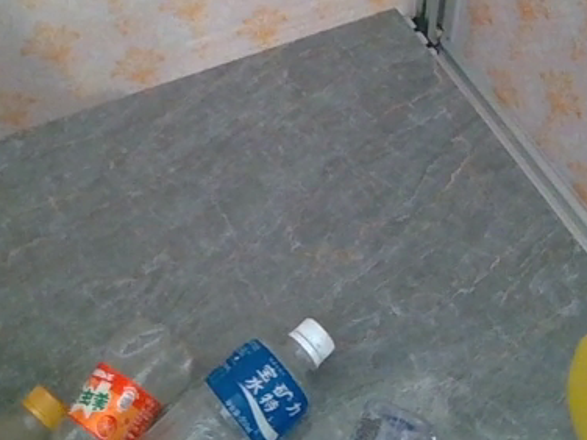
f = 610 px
Question: If a pointer landed on the orange-label bottle at [113, 406] when it was meant for the white cap at [311, 336], which direction would correct it, left or right?
Answer: right

Question: To list the white cap at [311, 336] ahead of the orange-label bottle at [113, 406] when naming things across the image from one edge to the other, which edge, left or right, do you begin at?
Answer: right

